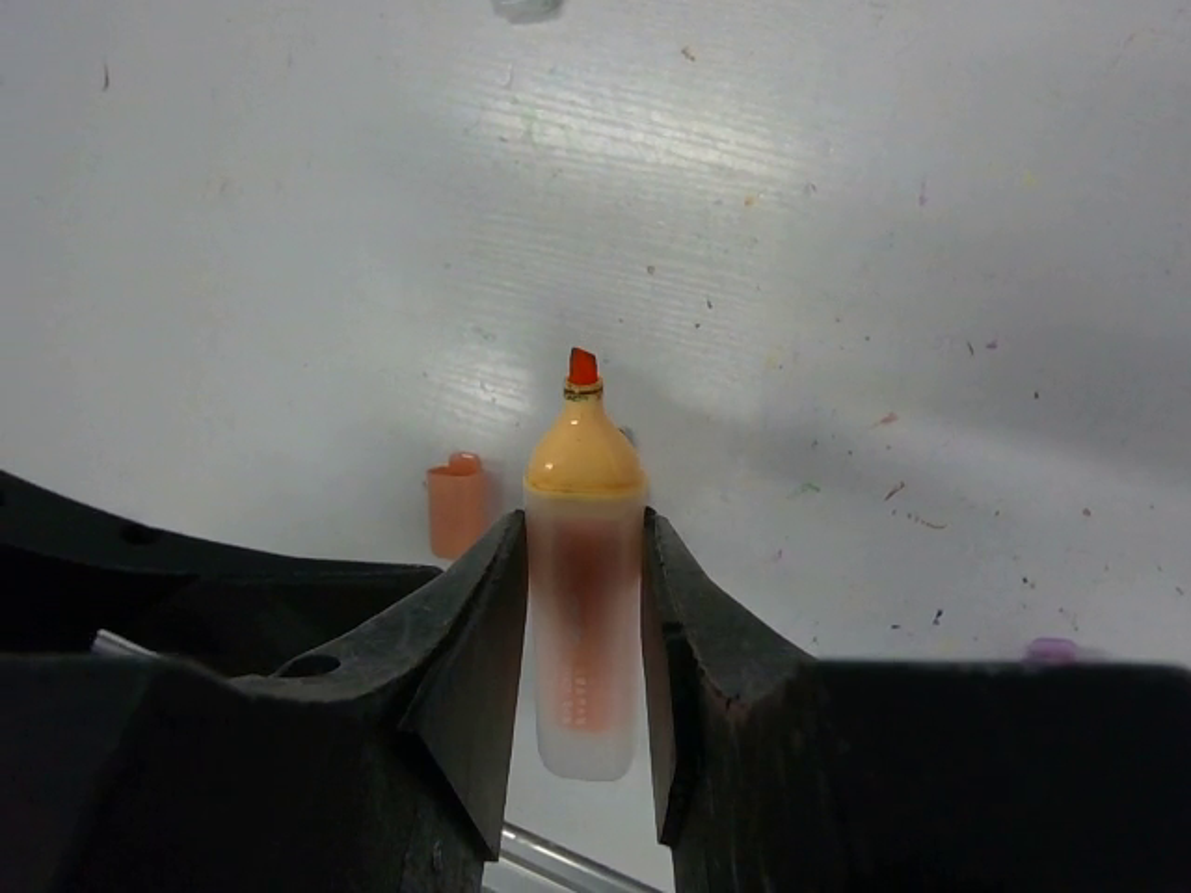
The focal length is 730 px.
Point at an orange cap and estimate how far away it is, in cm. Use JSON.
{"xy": [456, 506], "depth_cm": 31.4}
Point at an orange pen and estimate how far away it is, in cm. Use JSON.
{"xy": [587, 559], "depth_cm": 14.3}
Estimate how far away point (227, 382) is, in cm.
35.7
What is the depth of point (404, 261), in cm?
31.2
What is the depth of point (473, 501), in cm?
31.7
